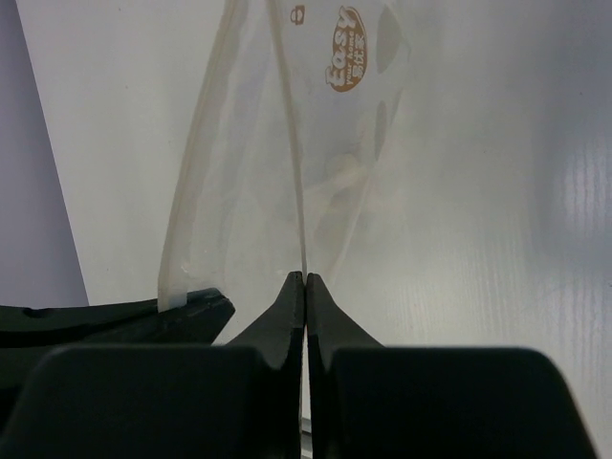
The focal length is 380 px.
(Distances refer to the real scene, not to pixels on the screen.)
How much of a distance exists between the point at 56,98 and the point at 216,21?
1.207 feet

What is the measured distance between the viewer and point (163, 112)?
0.453 meters

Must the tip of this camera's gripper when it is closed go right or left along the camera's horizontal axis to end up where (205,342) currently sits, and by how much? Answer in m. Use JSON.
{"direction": "left", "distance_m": 0.046}

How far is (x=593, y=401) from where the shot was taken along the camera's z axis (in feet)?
0.874

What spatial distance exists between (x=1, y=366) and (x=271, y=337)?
87 millimetres

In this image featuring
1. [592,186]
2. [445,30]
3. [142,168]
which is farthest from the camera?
[142,168]

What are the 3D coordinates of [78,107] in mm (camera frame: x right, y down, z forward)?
(-346, -189, 555)

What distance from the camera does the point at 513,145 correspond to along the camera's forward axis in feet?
0.855

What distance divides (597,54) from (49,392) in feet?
1.000

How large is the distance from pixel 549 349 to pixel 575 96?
0.178 m

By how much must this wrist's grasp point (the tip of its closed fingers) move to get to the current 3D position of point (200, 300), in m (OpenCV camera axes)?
(-0.050, 0.012, 0.028)

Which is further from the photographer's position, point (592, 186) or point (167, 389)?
point (592, 186)

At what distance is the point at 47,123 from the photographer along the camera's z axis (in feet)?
2.033

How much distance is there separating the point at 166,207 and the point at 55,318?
1.189 ft

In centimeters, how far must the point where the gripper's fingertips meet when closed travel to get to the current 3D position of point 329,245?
20.1

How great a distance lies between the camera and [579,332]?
262mm

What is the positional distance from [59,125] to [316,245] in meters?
0.516

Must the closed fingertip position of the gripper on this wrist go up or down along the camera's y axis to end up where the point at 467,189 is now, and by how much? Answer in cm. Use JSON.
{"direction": "up", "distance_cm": 5.3}

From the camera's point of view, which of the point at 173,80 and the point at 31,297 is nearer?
the point at 173,80

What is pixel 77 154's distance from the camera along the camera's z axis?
584 mm

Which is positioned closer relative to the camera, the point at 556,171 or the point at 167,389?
the point at 167,389

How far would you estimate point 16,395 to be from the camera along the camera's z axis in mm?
104

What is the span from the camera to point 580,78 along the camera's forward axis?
233mm

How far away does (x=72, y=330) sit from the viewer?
0.464ft

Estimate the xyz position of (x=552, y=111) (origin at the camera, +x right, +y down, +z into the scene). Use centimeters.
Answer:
(16.0, -8.1, 24.5)

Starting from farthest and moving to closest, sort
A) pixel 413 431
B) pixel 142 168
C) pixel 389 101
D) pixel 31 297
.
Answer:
1. pixel 31 297
2. pixel 142 168
3. pixel 389 101
4. pixel 413 431

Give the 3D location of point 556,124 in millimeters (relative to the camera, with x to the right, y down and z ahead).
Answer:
(163, -72, 245)
